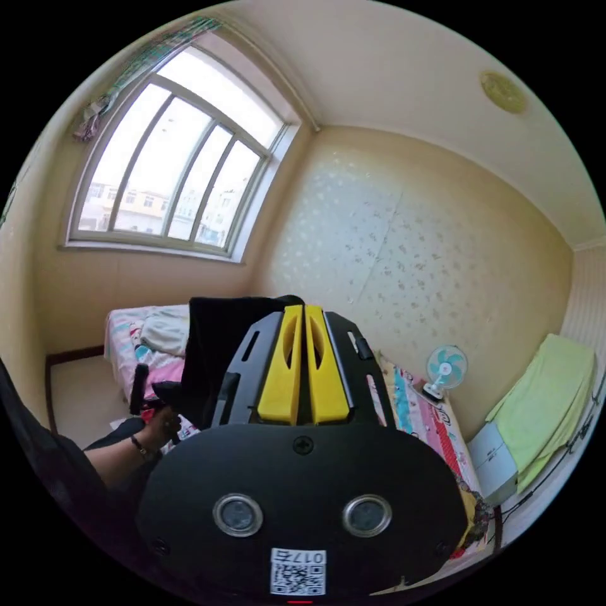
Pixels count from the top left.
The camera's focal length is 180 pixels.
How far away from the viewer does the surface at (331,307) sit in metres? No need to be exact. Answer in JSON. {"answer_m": 2.2}
